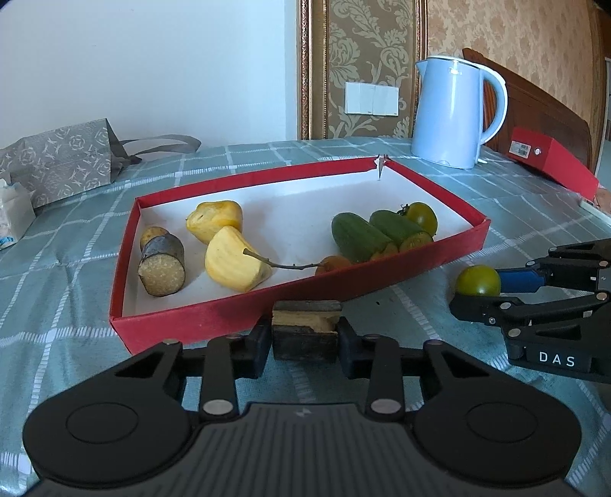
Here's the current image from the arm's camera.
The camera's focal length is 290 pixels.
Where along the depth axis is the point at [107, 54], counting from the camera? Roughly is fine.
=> The depth at the point at [107, 54] is 0.46 m.
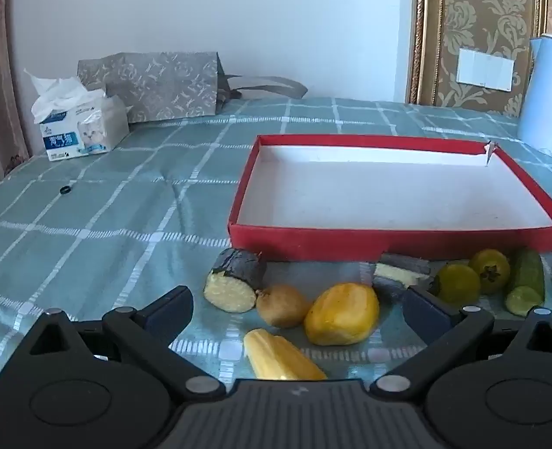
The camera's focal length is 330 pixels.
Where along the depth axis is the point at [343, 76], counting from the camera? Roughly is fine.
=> The depth at the point at [343, 76] is 0.77 m.
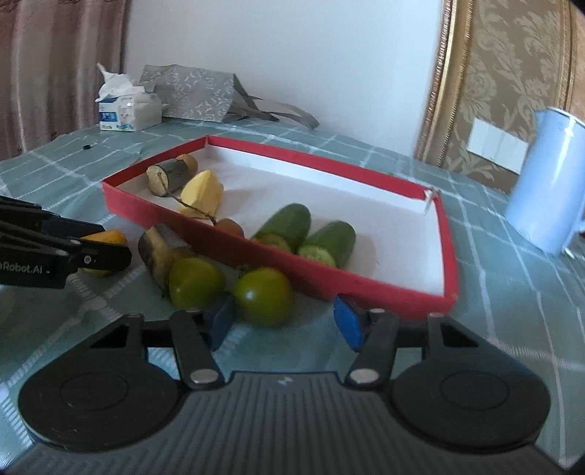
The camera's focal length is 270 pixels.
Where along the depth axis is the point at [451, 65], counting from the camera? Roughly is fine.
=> The depth at the point at [451, 65] is 0.47 m.
